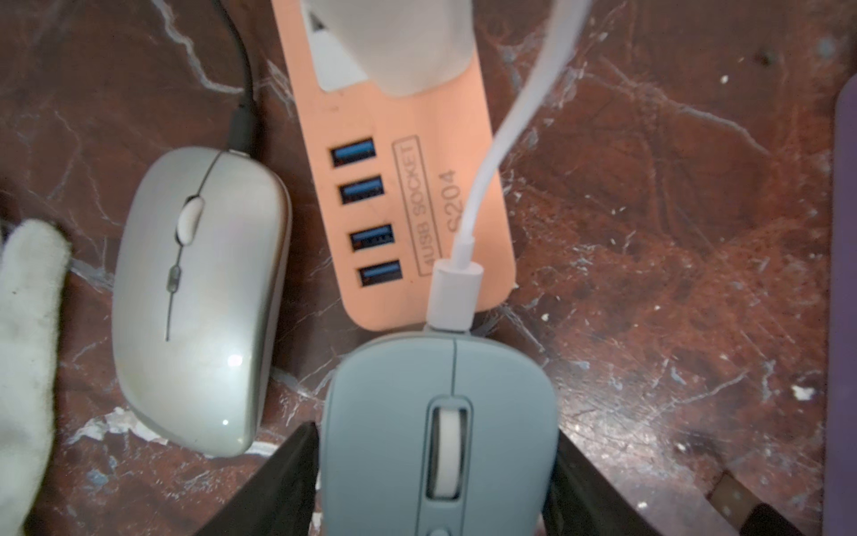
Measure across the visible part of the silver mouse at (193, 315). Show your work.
Physical size ~ 10.1 cm
Opposite edges: (173, 441), (220, 151)
Apparent size = sqrt((220 - 173)**2 + (441 - 151)**2) = 294 px
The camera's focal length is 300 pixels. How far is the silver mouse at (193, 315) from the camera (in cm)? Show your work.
Distance = focal length * physical size / apparent size = 300 * 10.1 / 294 = 10.3 cm
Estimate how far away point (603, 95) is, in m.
0.10
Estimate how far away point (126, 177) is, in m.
0.12
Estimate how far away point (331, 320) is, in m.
0.12
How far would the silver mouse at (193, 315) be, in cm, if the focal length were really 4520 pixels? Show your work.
Distance = focal length * physical size / apparent size = 4520 * 10.1 / 294 = 155.3 cm
